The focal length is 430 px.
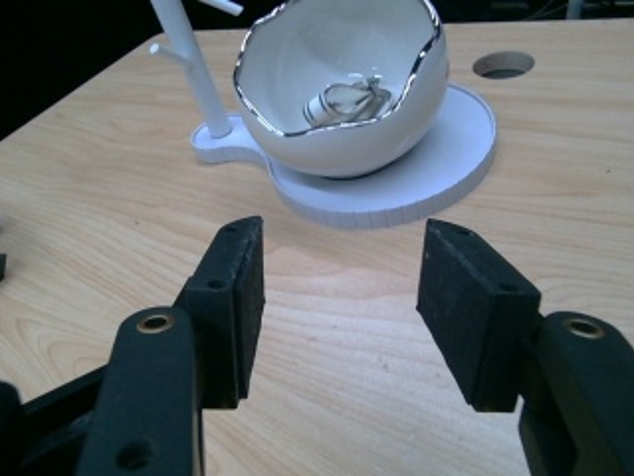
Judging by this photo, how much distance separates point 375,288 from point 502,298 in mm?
175

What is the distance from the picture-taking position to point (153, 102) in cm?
50.4

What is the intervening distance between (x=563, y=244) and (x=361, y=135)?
0.415 feet

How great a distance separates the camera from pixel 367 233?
0.910ft

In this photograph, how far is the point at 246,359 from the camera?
0.08m

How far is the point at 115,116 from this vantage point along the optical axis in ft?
1.65

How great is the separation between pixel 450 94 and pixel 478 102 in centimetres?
2.5

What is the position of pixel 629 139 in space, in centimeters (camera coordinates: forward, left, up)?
(28.1, -20.2, 6.4)

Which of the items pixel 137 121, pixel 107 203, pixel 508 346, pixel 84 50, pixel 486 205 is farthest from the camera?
pixel 84 50

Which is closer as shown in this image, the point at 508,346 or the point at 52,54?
the point at 508,346

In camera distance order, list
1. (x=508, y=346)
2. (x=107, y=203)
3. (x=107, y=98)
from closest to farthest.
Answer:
(x=508, y=346)
(x=107, y=203)
(x=107, y=98)

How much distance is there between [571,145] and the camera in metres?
0.29

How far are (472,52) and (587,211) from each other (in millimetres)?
222

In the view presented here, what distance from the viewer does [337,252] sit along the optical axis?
0.27m

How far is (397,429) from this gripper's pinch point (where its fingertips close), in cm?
11.7

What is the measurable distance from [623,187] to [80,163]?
46.8 cm

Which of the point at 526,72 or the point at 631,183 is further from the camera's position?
the point at 526,72

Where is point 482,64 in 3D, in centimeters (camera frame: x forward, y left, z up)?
(39.8, -15.2, 16.0)

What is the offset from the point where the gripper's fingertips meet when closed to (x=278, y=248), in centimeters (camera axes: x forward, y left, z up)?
(17.4, 3.2, -0.1)

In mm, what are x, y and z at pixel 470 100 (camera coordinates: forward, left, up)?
(329, -117, 105)

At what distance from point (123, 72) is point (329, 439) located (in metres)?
0.59

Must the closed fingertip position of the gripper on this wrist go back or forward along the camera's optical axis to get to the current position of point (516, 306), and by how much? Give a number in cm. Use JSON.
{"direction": "back", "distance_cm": 3.9}

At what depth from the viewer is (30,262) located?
34.4cm

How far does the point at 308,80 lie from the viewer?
33.4cm

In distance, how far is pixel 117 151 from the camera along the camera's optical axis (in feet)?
1.44

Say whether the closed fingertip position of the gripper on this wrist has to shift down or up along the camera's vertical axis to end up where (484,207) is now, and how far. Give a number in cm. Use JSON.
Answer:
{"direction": "up", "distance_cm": 2.6}
